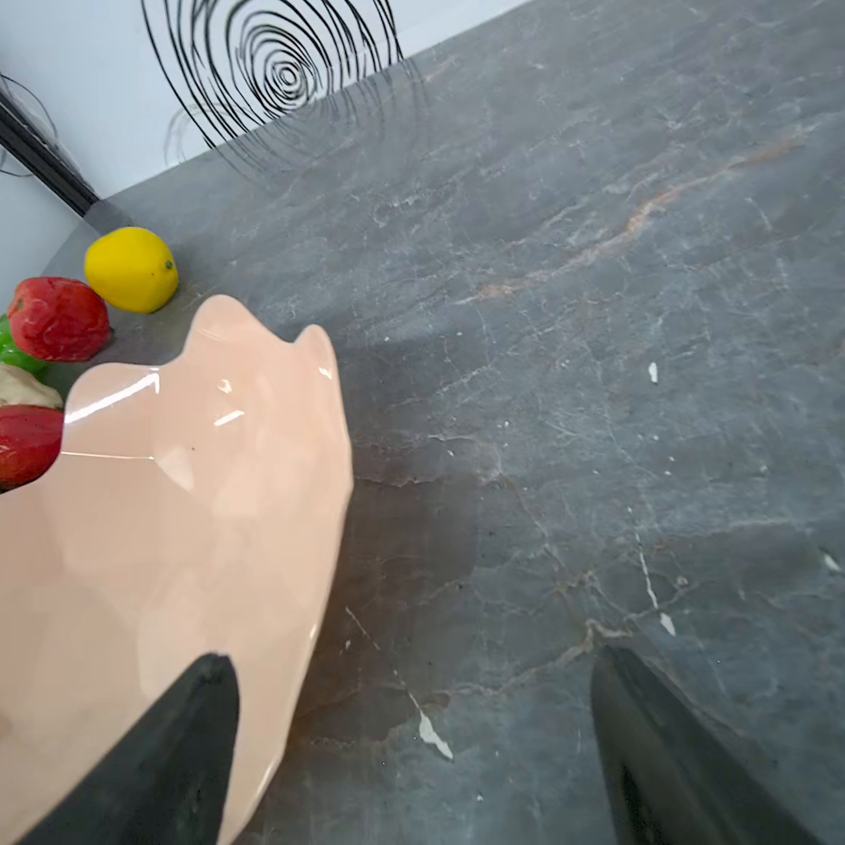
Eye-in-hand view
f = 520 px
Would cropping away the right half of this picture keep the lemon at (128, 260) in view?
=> Yes.
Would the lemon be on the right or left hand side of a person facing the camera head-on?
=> Right.
